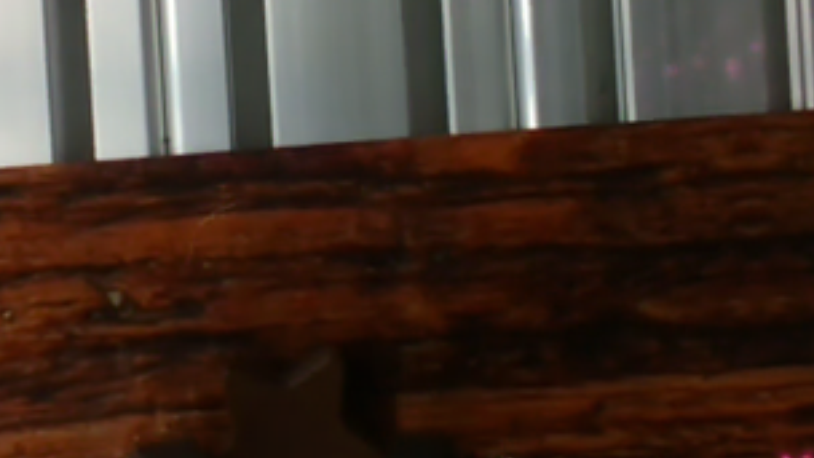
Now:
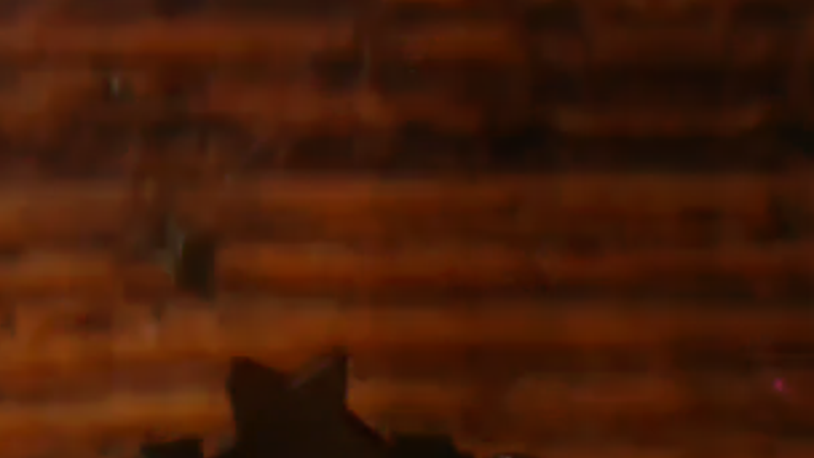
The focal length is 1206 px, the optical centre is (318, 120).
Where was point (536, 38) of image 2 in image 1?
[606, 205]
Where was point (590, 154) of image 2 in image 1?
[676, 336]
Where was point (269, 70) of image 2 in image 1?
[294, 260]
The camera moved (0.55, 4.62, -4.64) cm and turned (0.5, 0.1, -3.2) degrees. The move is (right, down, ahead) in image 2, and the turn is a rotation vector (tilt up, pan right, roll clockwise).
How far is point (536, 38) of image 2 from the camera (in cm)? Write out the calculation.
Same point in image 1: (606, 205)
Lens distortion: small
Corrected for the turn = (606, 205) rotated by (-0.5, -0.1, 3.2) degrees = (598, 231)
Shift in y = 231 − 38 = 193 px
Pixels from centre = 231 − 120 = 111 px
Depth = (focal length × move down − pixels from centre × move ahead) / shift = (1206 × 4.62 − 111 × (-4.64)) / 193 = (5571.72 − (-515.04)) / 193 = 6086.76 / 193 = 31.5 cm
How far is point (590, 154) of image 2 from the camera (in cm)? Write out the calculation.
Same point in image 1: (676, 336)
Lens distortion: small
Corrected for the turn = (676, 336) rotated by (-0.5, -0.1, 3.2) degrees = (661, 366)
Shift in y = 366 − 154 = 212 px
Pixels from centre = 366 − 120 = 246 px
Depth = (focal length × move down − pixels from centre × move ahead) / shift = (1206 × 4.62 − 246 × (-4.64)) / 212 = (5571.72 − (-1141.44)) / 212 = 6713.16 / 212 = 31.7 cm
